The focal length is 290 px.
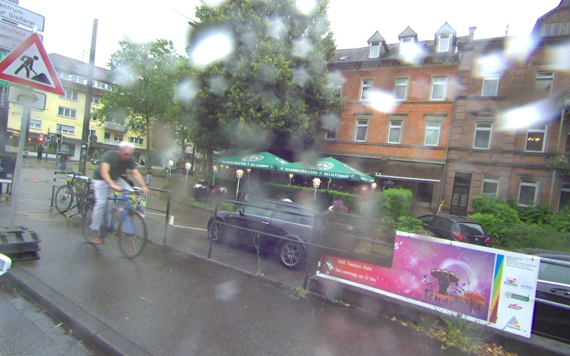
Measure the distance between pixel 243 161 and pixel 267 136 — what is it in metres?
8.82

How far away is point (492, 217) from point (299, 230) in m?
13.4

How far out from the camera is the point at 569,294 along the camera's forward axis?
4.12 m

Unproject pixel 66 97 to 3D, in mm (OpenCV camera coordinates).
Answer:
(-3240, -1252, 4319)

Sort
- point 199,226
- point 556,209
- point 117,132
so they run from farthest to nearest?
point 117,132 → point 556,209 → point 199,226

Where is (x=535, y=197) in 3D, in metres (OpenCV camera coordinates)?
(16.77, 0.73, 19.72)

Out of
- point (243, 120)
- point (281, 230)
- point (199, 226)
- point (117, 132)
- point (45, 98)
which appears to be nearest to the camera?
point (45, 98)

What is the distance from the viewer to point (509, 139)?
66.5ft

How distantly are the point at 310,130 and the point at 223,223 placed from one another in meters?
14.4

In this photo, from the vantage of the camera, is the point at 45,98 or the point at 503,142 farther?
the point at 503,142

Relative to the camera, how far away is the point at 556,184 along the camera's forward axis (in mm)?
19116

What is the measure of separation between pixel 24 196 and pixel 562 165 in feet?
88.9

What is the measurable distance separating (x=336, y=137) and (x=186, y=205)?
50.3 ft

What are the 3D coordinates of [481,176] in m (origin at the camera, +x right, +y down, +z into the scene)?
(13.96, -0.69, 21.01)

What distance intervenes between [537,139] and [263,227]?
24.8 m

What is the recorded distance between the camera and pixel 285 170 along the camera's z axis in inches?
563

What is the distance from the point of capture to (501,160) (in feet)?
67.2

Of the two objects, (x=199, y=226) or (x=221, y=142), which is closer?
(x=199, y=226)

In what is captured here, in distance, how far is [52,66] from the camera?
13.6 ft

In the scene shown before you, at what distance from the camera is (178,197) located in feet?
57.9

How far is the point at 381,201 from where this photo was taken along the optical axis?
1165cm

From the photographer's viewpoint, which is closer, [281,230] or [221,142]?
[281,230]

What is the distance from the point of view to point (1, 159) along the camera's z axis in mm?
9557
